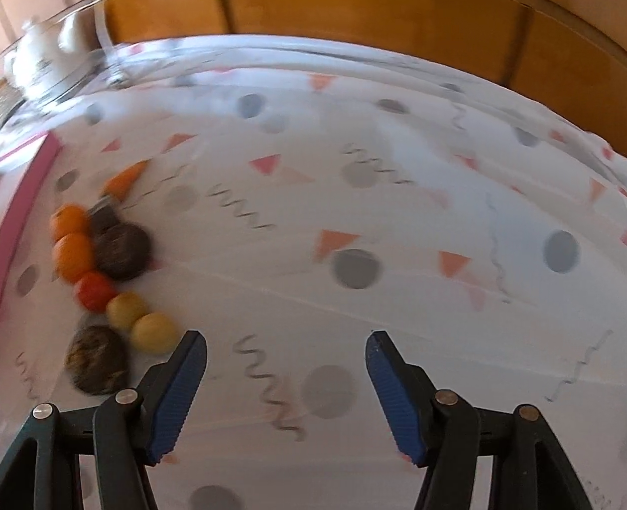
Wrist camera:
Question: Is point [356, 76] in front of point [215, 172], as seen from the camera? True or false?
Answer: false

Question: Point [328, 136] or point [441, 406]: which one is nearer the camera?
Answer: point [441, 406]

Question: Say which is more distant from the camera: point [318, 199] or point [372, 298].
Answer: point [318, 199]

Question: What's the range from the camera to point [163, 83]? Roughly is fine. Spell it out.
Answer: twenty-nine centimetres

